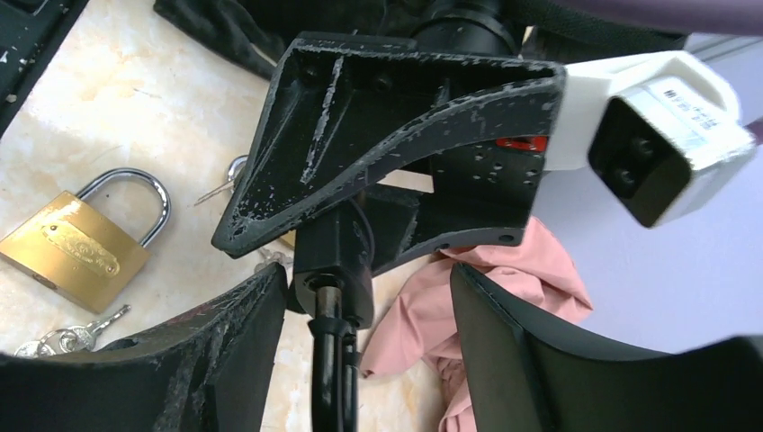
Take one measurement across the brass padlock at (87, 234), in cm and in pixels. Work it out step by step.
Actual span ≈ 10.0 cm
Edges: (44, 284), (143, 171)
Span in pixels = √((143 − 44)² + (284 − 171)²) = 150 px
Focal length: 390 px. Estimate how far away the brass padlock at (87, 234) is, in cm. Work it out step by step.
Depth = focal length × actual span ÷ span in pixels = 390 × 10.0 ÷ 150 = 26.0 cm
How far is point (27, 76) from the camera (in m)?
0.256
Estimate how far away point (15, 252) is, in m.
0.223
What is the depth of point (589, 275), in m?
0.670
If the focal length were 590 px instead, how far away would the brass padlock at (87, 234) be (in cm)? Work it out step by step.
Depth = focal length × actual span ÷ span in pixels = 590 × 10.0 ÷ 150 = 39.3 cm
